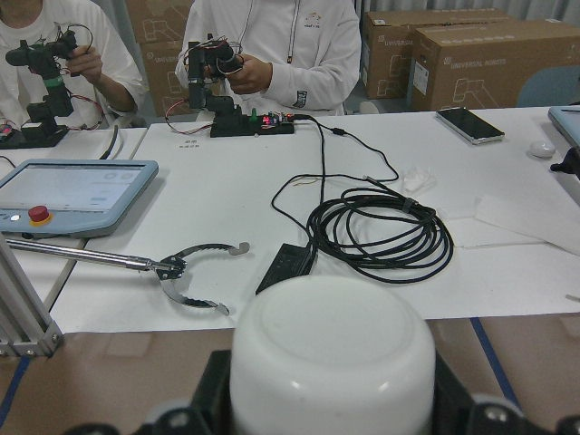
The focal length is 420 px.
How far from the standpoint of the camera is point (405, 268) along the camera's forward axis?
2.059 ft

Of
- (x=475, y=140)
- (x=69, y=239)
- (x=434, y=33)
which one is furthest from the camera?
(x=434, y=33)

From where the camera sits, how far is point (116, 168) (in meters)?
0.820

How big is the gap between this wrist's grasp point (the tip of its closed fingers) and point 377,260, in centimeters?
48.3

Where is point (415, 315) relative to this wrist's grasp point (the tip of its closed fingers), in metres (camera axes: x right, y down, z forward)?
(0.026, -0.029, -0.032)

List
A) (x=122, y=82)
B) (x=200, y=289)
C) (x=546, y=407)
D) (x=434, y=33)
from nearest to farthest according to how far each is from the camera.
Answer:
(x=546, y=407)
(x=200, y=289)
(x=122, y=82)
(x=434, y=33)

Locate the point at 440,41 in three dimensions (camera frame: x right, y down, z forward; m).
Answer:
(0.812, -0.970, 2.337)

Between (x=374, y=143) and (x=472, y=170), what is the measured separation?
214 millimetres

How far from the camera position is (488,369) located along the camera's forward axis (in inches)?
16.20

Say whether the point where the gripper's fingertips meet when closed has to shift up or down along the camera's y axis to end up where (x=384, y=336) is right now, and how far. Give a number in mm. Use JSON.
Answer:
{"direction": "up", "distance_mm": 26}

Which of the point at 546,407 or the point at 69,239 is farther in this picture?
the point at 69,239

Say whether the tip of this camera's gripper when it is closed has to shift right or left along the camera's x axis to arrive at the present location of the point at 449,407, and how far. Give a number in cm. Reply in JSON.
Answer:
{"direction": "right", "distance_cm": 3.3}

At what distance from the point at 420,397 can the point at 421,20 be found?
117.63 inches

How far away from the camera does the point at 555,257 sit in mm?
635

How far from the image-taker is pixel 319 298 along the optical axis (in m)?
0.133

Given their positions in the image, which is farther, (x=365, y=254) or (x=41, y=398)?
(x=365, y=254)

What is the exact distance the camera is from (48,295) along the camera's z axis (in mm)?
604

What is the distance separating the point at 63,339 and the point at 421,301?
444 millimetres

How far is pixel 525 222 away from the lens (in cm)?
70.1

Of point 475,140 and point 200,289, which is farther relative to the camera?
point 475,140

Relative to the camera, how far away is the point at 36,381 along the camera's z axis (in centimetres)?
41.4

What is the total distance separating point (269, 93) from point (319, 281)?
3.556 ft

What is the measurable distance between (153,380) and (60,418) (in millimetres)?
86

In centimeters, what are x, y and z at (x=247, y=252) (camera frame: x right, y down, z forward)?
(-7.5, 5.9, 66.5)

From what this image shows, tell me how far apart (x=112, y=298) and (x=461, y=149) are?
0.730 meters

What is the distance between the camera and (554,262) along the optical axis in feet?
2.063

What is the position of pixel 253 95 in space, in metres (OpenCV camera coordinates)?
(-0.118, -0.334, 1.173)
